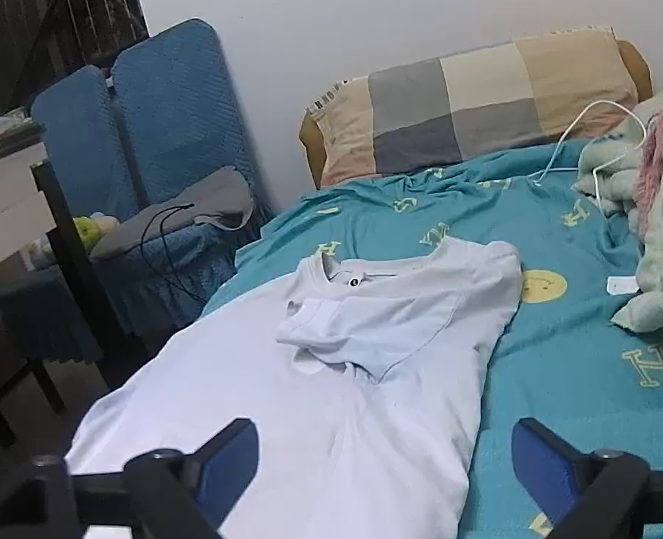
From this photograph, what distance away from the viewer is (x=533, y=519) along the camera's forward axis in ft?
0.913

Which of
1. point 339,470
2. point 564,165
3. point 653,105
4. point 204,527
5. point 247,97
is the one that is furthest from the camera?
point 247,97

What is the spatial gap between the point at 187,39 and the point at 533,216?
116.3 cm

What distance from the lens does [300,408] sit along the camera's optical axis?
44.2 cm

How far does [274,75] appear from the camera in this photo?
1430 mm

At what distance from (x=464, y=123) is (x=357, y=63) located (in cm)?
44.8

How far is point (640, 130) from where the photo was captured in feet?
2.222

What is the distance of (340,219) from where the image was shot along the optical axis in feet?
3.102

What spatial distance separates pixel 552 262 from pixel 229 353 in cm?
37.7

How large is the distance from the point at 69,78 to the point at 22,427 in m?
1.115

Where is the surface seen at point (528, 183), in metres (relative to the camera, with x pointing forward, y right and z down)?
(0.820, 0.312, -0.141)

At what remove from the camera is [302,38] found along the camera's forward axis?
1.362 m

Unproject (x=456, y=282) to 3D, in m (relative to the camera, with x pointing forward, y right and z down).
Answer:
(0.530, 0.124, 0.012)

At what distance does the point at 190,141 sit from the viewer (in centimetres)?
151.6

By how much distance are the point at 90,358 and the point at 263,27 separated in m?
0.999

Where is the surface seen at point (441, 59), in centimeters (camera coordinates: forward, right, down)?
(113.3, 23.8, -47.6)

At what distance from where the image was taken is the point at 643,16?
1076 millimetres

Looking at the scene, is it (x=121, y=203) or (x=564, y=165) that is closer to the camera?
(x=564, y=165)

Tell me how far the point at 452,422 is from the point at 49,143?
5.378ft

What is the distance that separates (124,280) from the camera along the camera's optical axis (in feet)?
4.098

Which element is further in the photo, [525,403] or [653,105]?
[653,105]

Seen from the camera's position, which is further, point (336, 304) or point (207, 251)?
point (207, 251)

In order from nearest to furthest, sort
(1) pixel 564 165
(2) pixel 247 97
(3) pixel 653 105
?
(3) pixel 653 105 < (1) pixel 564 165 < (2) pixel 247 97
